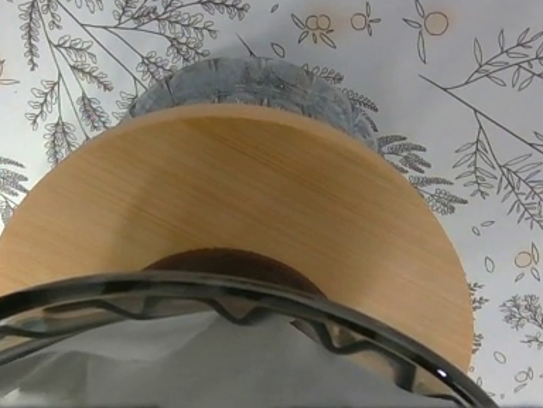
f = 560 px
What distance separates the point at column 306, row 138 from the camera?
Approx. 11.7 centimeters.
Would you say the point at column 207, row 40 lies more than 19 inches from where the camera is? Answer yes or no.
No.
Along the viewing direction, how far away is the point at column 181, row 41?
Approx. 21.1 centimeters.
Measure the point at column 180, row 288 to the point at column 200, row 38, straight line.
Approx. 13.8 centimeters.
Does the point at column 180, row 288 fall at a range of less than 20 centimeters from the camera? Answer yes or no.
Yes.
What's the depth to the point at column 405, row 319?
Approx. 13.3 centimeters.
